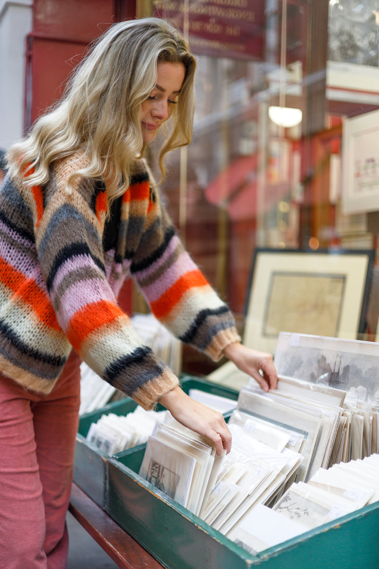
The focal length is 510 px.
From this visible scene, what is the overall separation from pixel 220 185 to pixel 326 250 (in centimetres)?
239

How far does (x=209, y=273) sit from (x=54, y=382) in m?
3.17

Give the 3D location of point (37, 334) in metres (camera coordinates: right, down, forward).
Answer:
(-0.36, 0.12, 1.19)

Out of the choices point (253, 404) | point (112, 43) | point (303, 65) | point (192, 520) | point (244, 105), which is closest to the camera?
point (192, 520)

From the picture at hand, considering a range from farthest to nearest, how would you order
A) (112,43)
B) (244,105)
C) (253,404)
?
1. (244,105)
2. (253,404)
3. (112,43)

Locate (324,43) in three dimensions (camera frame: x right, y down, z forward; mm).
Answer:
(635, -1133, 2381)

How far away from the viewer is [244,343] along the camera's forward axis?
8.45ft

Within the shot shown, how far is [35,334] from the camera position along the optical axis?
1192mm

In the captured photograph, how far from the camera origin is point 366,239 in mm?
2410

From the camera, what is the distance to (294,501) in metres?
1.03

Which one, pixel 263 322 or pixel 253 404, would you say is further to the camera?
pixel 263 322

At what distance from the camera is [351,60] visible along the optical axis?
217cm

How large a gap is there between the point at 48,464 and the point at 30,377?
38 centimetres

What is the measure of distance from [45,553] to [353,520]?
0.83 m

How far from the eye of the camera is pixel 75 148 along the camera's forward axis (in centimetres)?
120

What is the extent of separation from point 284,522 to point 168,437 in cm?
36

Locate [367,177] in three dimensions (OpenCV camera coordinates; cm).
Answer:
(78, -47, 222)

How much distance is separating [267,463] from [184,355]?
1519 mm

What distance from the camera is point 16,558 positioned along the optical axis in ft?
3.87

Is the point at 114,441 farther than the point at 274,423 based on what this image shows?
Yes

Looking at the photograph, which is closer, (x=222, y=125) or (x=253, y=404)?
(x=253, y=404)

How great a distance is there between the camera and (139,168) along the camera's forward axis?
143 cm

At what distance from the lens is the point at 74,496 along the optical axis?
1564mm
